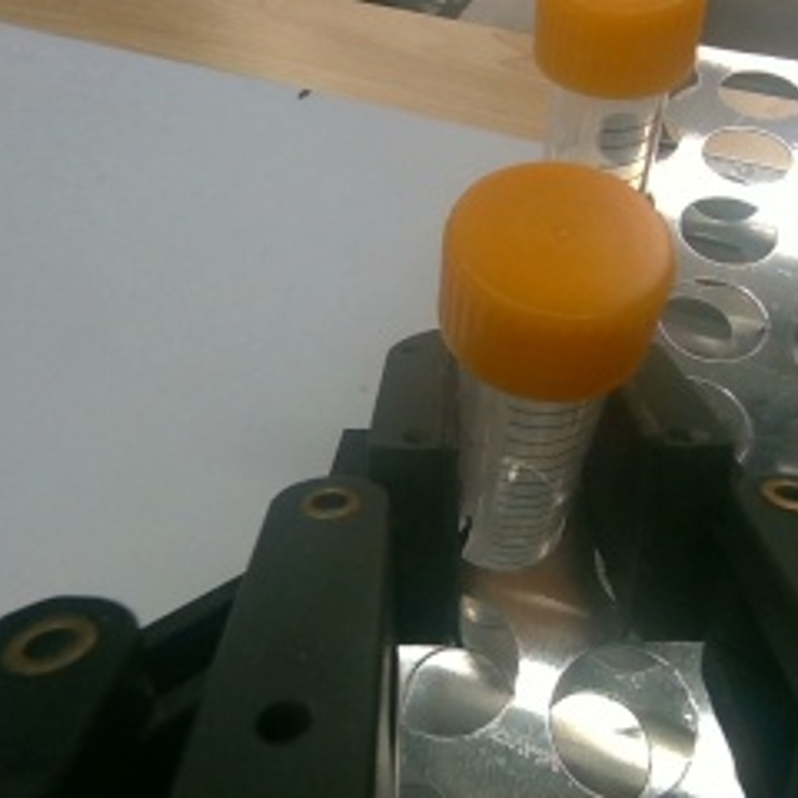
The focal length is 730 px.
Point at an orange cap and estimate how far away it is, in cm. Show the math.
Location: (560, 254)
Opposite edges: (556, 164), (556, 400)
Size in pixels = 400 - 164 = 236 px
Actual size ≈ 1.9 cm
Distance from the camera = focal length * actual size / size in pixels = 730 * 1.9 / 236 = 5.9 cm
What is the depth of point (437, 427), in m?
0.080
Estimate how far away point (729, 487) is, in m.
0.076
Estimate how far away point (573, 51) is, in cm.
8.9
